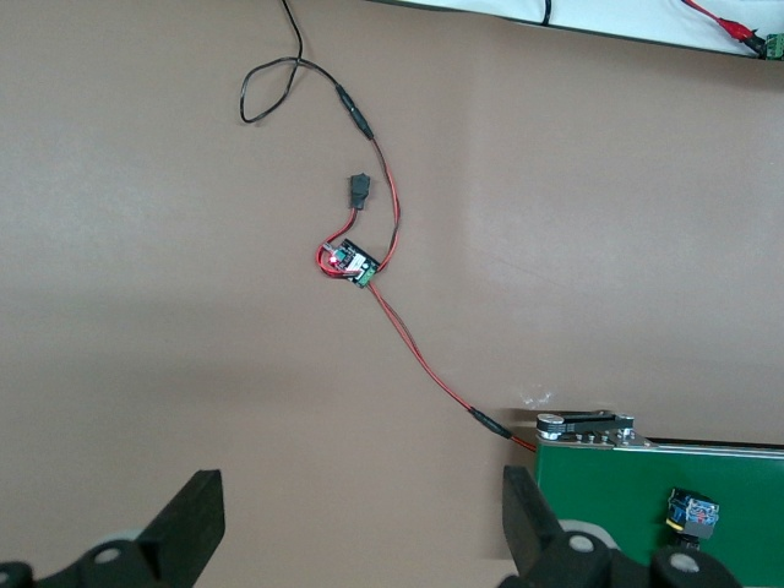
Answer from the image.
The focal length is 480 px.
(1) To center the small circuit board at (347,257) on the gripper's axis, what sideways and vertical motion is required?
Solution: 0.044 m left / 0.076 m up.
